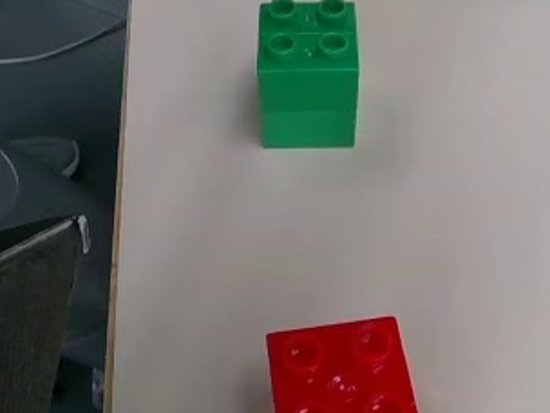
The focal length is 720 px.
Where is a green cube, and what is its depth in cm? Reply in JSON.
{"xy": [306, 57], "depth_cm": 21.3}
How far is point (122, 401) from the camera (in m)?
0.19
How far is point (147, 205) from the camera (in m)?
0.23
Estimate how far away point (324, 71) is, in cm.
21.1
